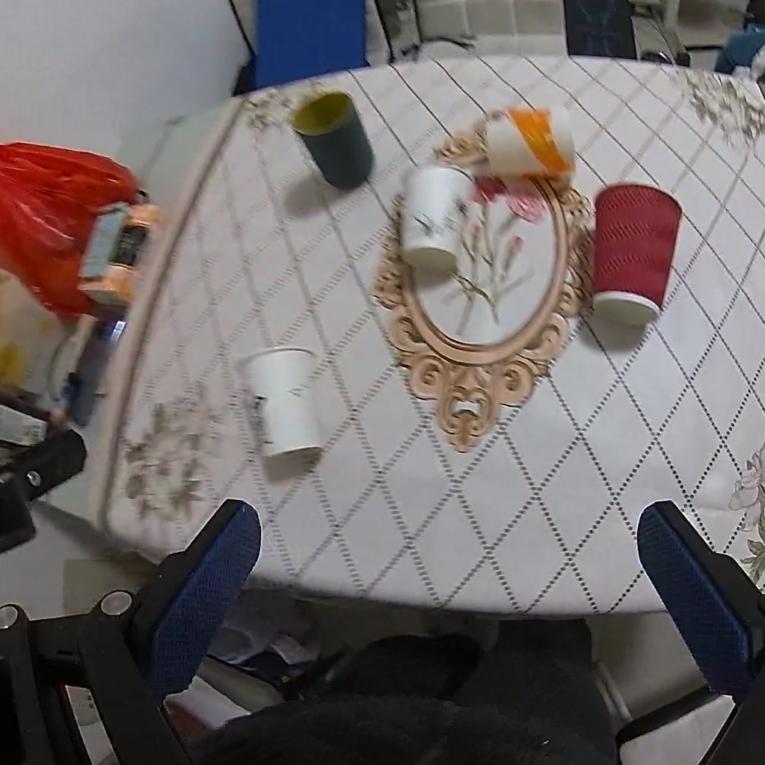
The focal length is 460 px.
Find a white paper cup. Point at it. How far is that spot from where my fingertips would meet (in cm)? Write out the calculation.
Where the fingertips would meet: pixel (450, 500), depth ≈ 12.9 cm
White paper cup: pixel (440, 190), depth ≈ 41.2 cm
Ahead = object depth − fingertip depth = 41.2 − 12.9 = 28.3 cm
Right of the fingertips ≈ -0.7 cm
Down from the fingertips ≈ -20.9 cm
Distance = √(ahead² + right² + down²) = √(28.3² + (-0.7)² + (-20.9)²) = 35.2 cm
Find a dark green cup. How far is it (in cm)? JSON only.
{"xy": [328, 123], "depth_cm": 44.9}
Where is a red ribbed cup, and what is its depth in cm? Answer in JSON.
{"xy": [636, 217], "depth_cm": 36.0}
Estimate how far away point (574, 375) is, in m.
0.403
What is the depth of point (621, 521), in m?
0.356
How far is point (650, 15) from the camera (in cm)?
158.3
